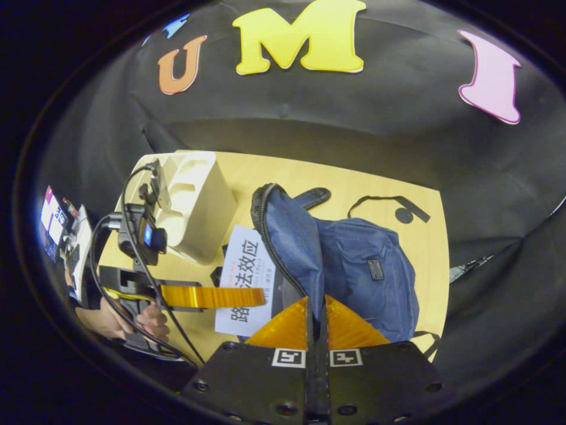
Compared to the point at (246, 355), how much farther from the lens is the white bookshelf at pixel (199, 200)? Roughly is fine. Around 336 mm.
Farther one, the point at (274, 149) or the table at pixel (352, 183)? The point at (274, 149).
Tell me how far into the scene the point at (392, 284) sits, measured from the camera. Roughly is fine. Around 302 mm.
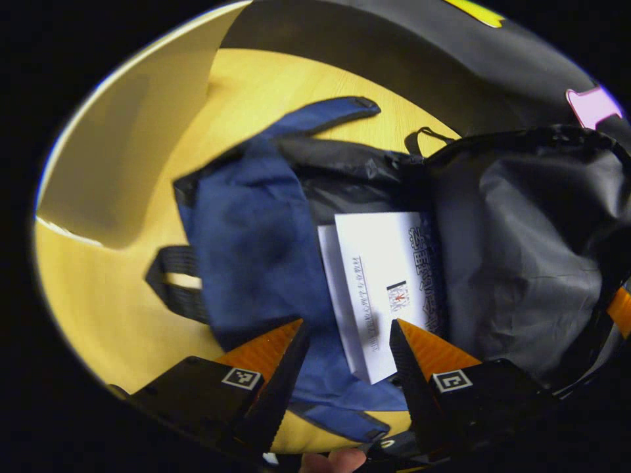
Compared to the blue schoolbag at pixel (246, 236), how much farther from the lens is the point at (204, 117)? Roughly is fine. Around 35 mm.
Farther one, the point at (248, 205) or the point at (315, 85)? The point at (315, 85).
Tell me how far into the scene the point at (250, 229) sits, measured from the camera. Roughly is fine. Around 142 mm.
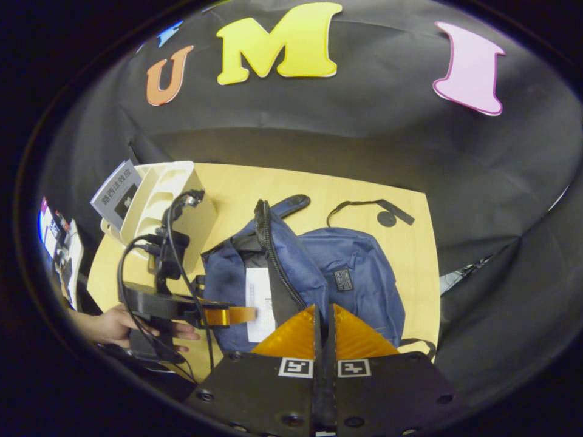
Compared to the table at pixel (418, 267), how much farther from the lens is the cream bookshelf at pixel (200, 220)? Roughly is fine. Around 92 mm.
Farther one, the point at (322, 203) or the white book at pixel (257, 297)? The point at (322, 203).
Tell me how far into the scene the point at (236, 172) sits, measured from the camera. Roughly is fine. Around 715 mm.
